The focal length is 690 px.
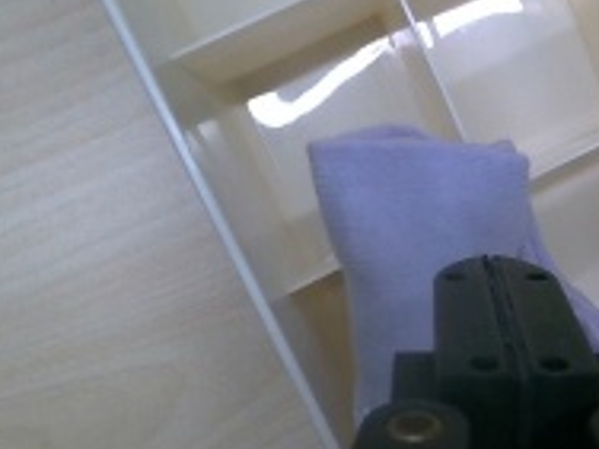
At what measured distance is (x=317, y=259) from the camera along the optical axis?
0.226 meters

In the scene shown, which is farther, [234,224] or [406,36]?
[406,36]

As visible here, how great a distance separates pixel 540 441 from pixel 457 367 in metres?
0.013

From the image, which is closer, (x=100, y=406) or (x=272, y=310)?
(x=272, y=310)

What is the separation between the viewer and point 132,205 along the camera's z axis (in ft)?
0.758

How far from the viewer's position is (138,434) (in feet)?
0.772

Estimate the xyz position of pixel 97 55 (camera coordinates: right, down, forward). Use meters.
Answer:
(-0.060, -0.051, 0.229)

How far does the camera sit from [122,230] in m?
0.232

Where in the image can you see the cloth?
[418, 224]

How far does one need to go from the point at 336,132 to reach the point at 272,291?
0.257 ft

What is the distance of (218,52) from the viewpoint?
0.619 feet

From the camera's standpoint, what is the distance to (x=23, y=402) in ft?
0.780

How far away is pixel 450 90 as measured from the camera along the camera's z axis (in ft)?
0.718

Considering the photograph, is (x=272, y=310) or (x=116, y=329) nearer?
(x=272, y=310)

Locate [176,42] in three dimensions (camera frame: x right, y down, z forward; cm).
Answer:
(-3.2, -4.8, 19.8)

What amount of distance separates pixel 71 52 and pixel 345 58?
0.273 feet

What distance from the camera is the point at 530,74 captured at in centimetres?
21.6
